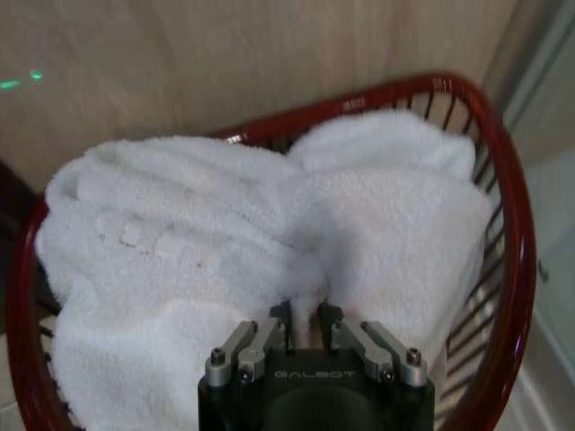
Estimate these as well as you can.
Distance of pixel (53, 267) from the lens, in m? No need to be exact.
0.23 m
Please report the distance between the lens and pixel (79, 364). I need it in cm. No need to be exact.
20 cm
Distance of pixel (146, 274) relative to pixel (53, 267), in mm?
89 mm
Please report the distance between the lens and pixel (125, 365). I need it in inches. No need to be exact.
8 in
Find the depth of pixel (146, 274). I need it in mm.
204 mm
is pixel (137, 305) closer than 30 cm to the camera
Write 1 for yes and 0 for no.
1
